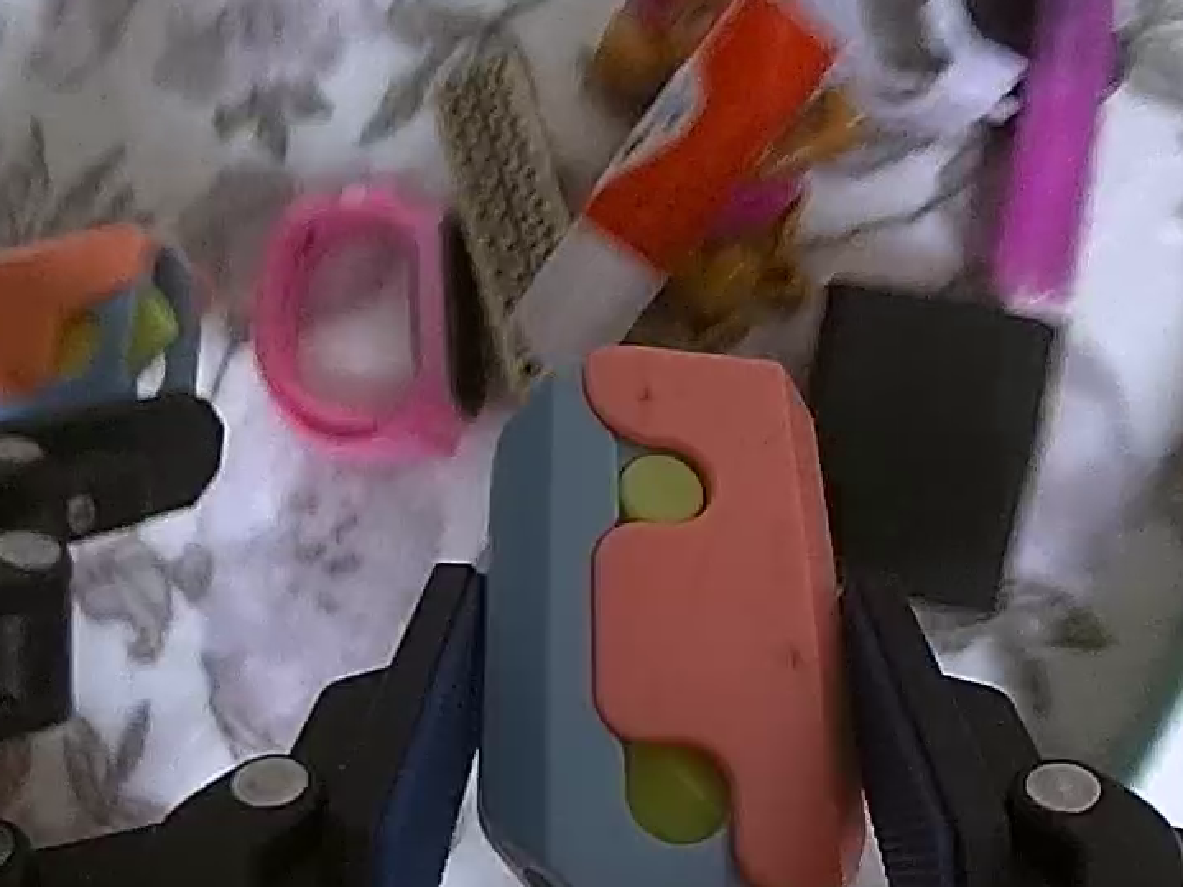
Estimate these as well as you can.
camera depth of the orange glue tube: 165 mm
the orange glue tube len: 75 mm
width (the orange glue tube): 20 mm
